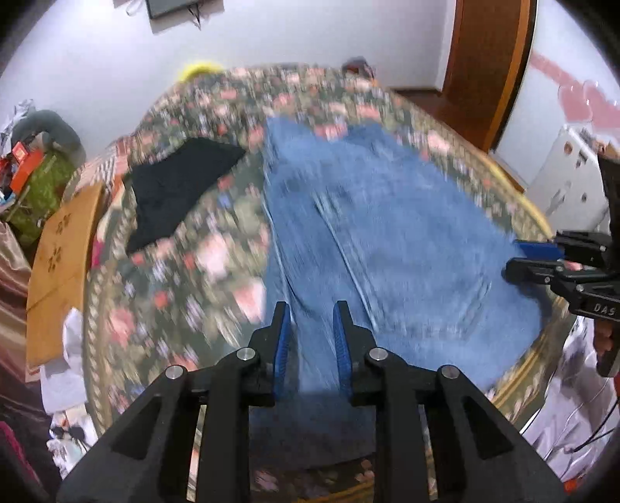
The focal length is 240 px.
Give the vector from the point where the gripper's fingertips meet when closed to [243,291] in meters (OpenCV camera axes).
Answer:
(-0.054, -0.001, 0.052)

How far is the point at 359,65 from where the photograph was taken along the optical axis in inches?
48.88

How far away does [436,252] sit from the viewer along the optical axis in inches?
5.52

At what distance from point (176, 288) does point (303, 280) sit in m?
0.172

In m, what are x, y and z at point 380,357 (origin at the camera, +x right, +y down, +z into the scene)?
(0.022, 0.034, 0.068)

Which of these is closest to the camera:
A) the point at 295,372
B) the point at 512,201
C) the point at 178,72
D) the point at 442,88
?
the point at 295,372

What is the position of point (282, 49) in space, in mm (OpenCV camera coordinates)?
(-180, -1267, 1105)

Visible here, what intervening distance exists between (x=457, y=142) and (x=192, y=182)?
0.525m

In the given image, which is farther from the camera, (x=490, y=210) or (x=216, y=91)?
(x=216, y=91)

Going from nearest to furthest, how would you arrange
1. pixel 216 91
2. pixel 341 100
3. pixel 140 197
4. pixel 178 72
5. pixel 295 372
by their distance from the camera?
pixel 295 372
pixel 140 197
pixel 341 100
pixel 216 91
pixel 178 72

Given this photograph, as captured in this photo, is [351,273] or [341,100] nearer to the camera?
[351,273]

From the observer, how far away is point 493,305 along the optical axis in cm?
11.9

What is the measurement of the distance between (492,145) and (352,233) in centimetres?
158.7

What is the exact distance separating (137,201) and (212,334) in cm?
35.9

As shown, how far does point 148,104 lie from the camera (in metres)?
0.985

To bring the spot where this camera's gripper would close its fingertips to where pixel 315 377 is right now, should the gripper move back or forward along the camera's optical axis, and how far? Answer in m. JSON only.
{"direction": "back", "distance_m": 0.027}

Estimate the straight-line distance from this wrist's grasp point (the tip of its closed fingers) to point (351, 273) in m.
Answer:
0.031

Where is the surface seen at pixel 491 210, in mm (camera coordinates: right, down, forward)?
(280, -61, 290)

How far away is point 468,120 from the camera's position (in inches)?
59.88

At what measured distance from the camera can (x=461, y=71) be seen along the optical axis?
4.446 ft

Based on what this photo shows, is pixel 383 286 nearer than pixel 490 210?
Yes

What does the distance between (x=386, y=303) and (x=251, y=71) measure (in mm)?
778

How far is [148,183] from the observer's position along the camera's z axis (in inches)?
15.01

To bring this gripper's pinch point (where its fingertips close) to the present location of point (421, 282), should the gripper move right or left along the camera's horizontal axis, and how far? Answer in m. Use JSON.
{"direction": "right", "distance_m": 0.065}

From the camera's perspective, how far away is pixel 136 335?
22.0cm

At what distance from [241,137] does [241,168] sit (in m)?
0.210

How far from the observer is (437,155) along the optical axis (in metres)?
0.361
